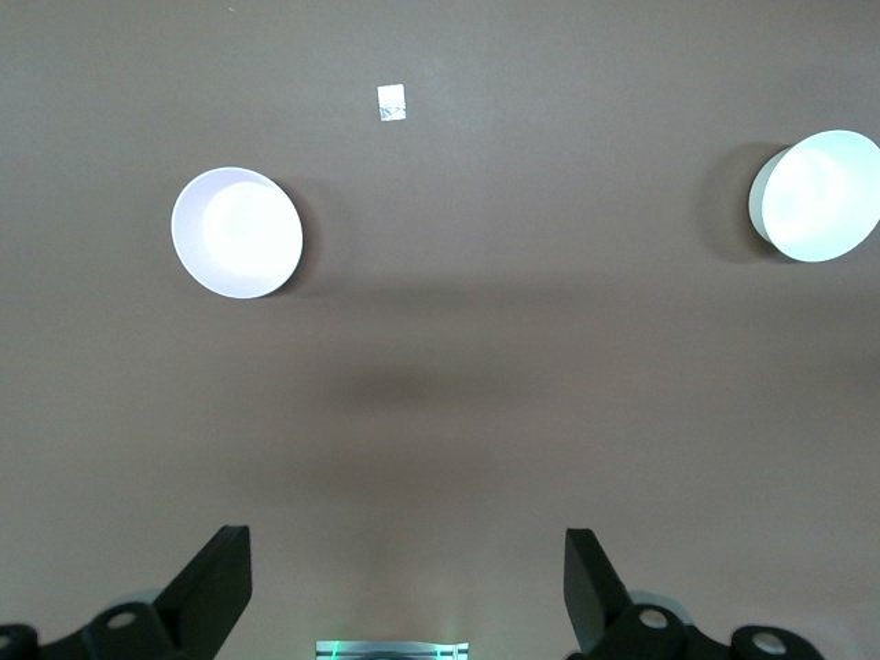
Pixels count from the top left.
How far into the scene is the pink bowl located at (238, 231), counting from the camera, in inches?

Its depth is about 20.5 inches.

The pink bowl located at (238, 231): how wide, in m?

Somewhere near 0.119 meters.

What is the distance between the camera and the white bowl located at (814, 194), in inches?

20.1 inches, roughly.

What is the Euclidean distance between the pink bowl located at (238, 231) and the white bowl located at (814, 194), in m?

~0.562 meters

